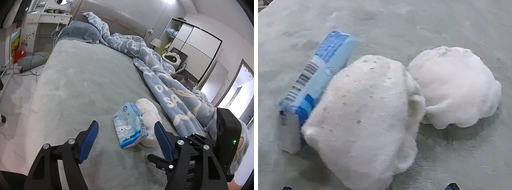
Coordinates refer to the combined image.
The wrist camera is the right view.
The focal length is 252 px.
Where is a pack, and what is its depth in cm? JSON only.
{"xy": [317, 87], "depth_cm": 12.6}
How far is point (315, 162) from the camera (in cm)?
15.4
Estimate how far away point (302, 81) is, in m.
0.127
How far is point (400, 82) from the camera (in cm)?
11.7
